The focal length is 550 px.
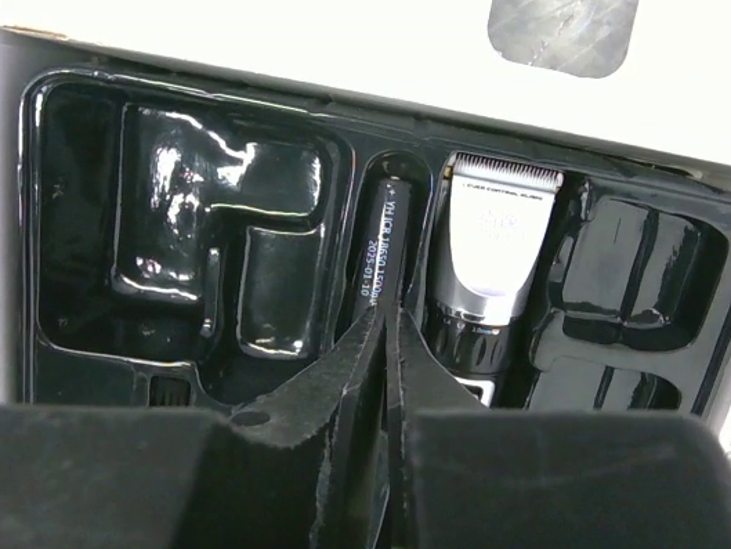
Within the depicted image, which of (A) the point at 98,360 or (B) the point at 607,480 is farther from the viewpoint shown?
(A) the point at 98,360

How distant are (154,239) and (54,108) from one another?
0.065m

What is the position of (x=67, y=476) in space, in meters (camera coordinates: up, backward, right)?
(-0.012, -0.034, -0.018)

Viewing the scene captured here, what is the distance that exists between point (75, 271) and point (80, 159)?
4.3cm

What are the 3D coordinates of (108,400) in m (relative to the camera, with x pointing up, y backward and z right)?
(-0.046, -0.210, -0.095)

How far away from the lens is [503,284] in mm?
195

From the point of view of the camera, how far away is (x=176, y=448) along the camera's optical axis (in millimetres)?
37

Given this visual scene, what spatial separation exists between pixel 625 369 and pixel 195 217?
0.180m

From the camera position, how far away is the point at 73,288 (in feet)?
0.696

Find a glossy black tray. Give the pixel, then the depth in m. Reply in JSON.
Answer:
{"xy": [176, 242], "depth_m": 0.230}

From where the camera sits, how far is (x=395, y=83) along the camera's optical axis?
0.163 m

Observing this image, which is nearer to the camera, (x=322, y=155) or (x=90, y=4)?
(x=90, y=4)

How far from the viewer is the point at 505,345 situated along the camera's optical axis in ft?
0.661

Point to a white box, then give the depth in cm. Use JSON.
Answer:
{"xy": [299, 7], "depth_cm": 15.8}

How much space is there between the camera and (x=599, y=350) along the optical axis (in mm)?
200

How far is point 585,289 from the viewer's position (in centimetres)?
20.0

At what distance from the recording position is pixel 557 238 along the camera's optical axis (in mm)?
197

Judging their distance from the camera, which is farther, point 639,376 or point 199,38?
point 639,376

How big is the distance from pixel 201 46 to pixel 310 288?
0.103 m

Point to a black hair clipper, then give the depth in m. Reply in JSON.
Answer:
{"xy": [485, 284], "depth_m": 0.196}
